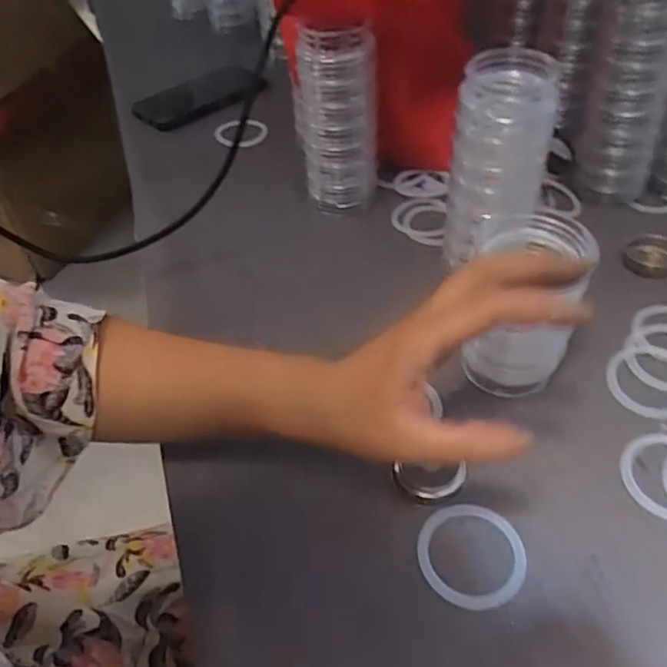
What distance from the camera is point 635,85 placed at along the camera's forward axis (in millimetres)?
496

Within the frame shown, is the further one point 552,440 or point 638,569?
point 552,440

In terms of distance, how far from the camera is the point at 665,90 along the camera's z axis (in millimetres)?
499

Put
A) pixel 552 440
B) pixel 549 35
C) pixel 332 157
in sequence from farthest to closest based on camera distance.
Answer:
pixel 549 35
pixel 332 157
pixel 552 440

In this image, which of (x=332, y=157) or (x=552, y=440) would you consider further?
(x=332, y=157)

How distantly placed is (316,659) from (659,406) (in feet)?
0.88

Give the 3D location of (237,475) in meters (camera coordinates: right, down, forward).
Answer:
(-0.061, 0.089, 0.375)

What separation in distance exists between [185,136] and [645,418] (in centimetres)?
57.8

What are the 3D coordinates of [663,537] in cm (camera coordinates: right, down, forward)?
(18.6, 11.5, 33.6)

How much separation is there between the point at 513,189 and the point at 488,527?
0.778 feet

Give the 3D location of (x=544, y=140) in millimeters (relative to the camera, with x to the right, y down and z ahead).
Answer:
(143, -131, 406)

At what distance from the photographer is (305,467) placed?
369mm

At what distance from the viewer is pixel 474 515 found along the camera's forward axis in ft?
1.15

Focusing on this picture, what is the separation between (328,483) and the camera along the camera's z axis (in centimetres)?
36.3

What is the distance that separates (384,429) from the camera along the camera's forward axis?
0.891 feet

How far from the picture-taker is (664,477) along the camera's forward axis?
0.36 metres

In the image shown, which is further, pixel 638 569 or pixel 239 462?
pixel 239 462

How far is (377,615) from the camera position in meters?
0.32

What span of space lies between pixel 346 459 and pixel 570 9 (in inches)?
19.68

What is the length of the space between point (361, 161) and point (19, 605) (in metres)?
0.44

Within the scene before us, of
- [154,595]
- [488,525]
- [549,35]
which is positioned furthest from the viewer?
[549,35]

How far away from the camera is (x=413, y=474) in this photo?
357 millimetres

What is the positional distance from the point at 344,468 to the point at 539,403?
14.2 cm
